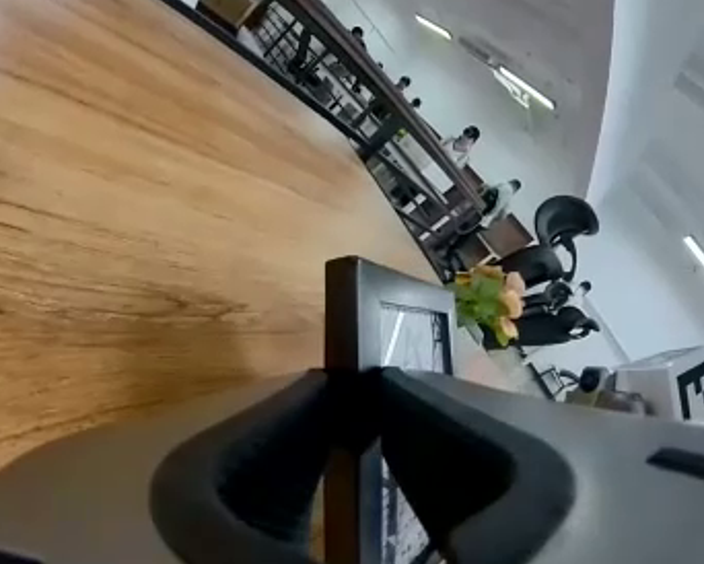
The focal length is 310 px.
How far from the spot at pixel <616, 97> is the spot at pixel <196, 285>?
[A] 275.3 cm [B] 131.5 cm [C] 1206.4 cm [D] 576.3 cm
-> A
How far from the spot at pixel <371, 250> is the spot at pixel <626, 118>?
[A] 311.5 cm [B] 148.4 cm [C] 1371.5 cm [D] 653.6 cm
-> A
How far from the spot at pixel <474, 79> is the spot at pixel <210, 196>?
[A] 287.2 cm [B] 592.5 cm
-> B
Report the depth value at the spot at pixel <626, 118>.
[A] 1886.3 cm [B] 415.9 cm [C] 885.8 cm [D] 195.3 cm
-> D
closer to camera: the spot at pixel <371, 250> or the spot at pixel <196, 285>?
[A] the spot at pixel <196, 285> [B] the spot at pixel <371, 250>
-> A
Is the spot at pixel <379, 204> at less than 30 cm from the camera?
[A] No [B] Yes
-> A
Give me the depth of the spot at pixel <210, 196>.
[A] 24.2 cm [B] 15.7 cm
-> A
